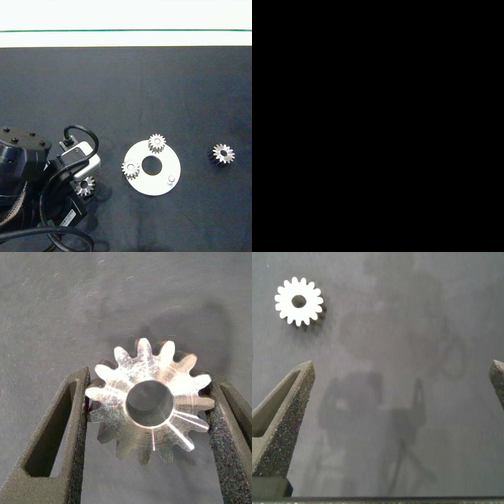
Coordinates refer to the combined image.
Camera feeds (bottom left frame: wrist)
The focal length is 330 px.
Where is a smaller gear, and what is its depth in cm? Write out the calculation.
Location: (121, 415)
Edges: (141, 338), (156, 451)
Size in pixels = √((156 − 141)² + (451 − 338)²) = 114 px
Real size ≈ 3.7 cm
Distance = focal length × real size / size in pixels = 330 × 3.7 / 114 = 10.7 cm
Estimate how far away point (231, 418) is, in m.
0.096
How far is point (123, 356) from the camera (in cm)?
10.6
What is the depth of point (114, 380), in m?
0.105
